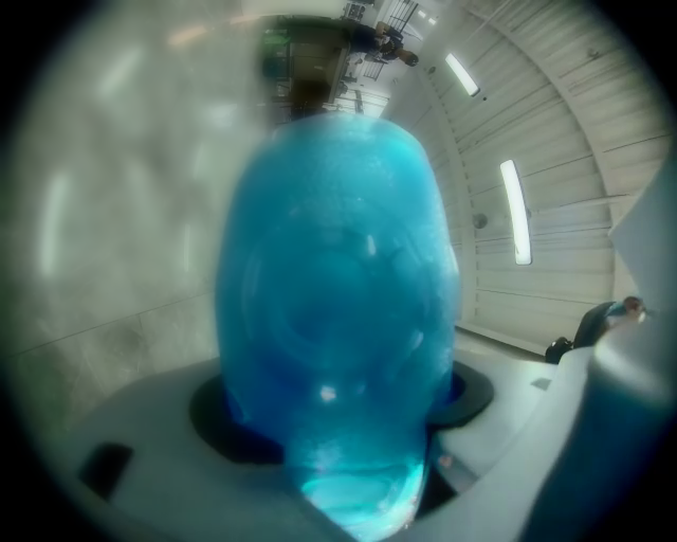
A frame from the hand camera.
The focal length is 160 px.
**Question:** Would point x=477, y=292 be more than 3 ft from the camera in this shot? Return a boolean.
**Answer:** true

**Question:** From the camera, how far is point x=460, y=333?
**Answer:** 7.0 ft

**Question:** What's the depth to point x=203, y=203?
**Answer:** 1.7 ft

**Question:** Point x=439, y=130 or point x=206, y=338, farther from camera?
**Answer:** point x=439, y=130

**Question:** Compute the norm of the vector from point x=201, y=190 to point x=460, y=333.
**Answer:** 10.9 ft

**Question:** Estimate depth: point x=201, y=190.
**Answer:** 1.7 ft

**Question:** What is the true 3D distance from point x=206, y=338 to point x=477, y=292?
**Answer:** 10.0 ft

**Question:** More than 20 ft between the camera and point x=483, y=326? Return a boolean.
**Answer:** false

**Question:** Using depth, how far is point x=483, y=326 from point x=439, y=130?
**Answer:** 11.2 ft

